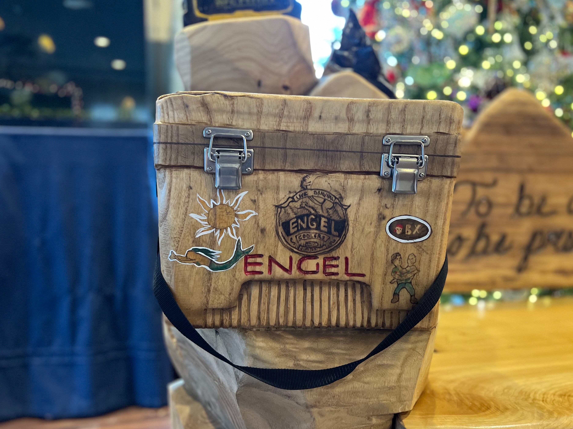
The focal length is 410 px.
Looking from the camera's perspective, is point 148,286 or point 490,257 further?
point 148,286

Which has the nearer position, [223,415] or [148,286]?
[223,415]

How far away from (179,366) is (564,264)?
3.20 feet

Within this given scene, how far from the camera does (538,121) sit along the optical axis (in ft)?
3.27

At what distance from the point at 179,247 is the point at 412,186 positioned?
285mm

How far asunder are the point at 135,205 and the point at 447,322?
3.04 feet

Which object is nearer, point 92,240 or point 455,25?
point 92,240

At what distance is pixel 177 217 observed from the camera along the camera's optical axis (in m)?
0.48

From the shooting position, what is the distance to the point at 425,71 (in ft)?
4.93

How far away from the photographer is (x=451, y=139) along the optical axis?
0.50m

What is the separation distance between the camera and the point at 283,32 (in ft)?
2.32

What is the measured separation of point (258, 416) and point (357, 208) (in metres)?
0.31

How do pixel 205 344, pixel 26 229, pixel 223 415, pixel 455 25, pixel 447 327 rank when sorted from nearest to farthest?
pixel 205 344 → pixel 223 415 → pixel 447 327 → pixel 26 229 → pixel 455 25

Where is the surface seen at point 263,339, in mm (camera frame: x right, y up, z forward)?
(-30, -162, 530)

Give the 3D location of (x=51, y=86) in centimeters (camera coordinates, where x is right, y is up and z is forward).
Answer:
(-114, 62, 201)

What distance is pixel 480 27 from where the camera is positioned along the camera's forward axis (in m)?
1.54

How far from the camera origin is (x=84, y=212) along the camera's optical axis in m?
1.21

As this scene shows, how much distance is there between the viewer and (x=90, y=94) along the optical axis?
207 cm

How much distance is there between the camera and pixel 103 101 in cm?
208

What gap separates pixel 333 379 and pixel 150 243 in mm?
892

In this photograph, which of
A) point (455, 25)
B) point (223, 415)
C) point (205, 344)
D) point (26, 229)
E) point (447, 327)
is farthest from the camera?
point (455, 25)

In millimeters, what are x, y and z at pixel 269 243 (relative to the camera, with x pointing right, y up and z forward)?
(-21, -35, 495)

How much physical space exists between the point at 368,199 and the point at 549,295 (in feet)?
4.67
